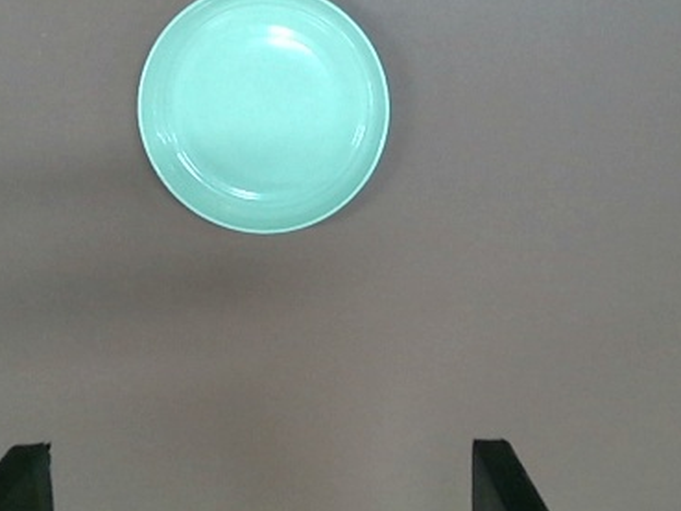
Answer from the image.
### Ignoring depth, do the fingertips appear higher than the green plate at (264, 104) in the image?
No.

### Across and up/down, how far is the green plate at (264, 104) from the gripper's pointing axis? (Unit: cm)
Move the gripper 2.1 cm to the left and 8.4 cm up.

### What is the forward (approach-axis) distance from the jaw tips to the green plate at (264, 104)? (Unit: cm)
I'd say 43.3 cm.

